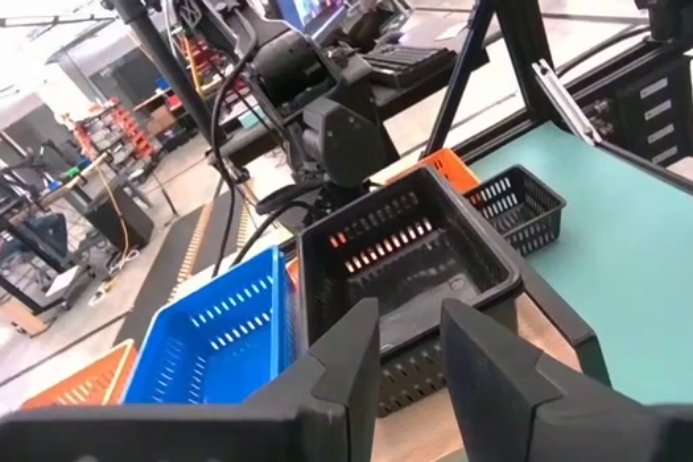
If you stood in front of the camera looking at it, would the blue basket at pixel (219, 343) be on your right? Answer: Yes.
For the quickest grab of the blue basket at pixel (219, 343), should the gripper parked at the right or left edge of the picture be used? Answer: Left.
Relative to the orange basket at pixel (94, 387), is steering to the left a move toward or away from it? Answer: Toward.
